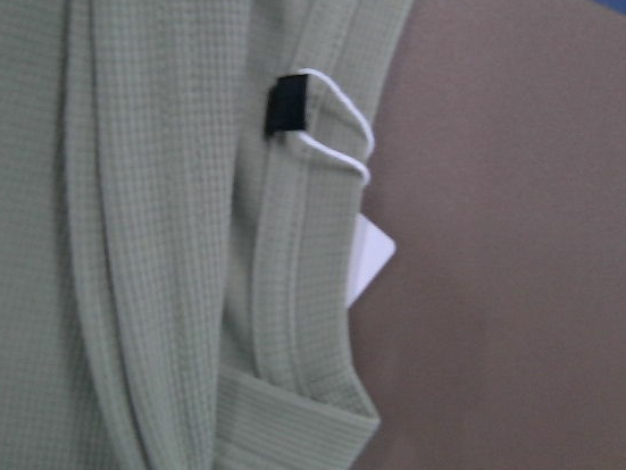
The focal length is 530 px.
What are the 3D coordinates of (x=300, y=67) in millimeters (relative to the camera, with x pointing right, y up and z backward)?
(-3, 43, -133)

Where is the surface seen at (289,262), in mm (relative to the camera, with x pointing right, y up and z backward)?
(-6, -7, -139)

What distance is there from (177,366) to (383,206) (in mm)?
70

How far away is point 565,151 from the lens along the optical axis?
6.45 inches

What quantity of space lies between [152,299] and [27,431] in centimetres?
4.7

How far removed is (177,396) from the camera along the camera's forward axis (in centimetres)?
12.7

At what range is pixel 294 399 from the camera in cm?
14.1

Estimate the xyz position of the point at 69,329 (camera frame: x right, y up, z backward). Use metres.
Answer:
(-0.059, -0.023, -0.126)

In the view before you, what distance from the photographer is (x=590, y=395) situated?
0.571 ft

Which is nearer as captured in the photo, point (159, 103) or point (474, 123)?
point (159, 103)

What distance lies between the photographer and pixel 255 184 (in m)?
0.135

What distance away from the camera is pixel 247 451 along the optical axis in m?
0.140

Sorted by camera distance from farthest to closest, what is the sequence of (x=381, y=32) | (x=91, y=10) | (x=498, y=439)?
(x=498, y=439), (x=381, y=32), (x=91, y=10)

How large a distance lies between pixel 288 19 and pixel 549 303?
4.56 inches

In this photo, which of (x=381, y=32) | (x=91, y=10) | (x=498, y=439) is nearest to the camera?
(x=91, y=10)

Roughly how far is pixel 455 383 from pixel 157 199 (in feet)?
0.339

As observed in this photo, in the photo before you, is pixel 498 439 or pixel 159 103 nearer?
pixel 159 103

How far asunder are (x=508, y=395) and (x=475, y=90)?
94mm

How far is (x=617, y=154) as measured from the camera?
16.9 cm

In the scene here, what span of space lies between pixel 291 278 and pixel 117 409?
5.3 cm

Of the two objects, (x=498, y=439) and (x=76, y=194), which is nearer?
(x=76, y=194)

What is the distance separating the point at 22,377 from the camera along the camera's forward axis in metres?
0.125

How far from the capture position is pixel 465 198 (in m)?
0.156
